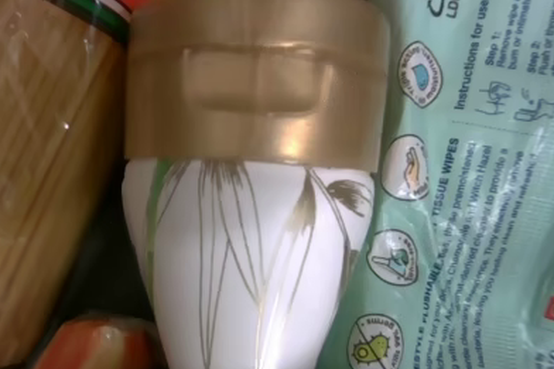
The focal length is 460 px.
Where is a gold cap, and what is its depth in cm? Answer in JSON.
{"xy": [257, 58], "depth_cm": 6.4}
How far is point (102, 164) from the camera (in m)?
0.09
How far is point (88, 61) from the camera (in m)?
0.08
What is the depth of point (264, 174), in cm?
6.4
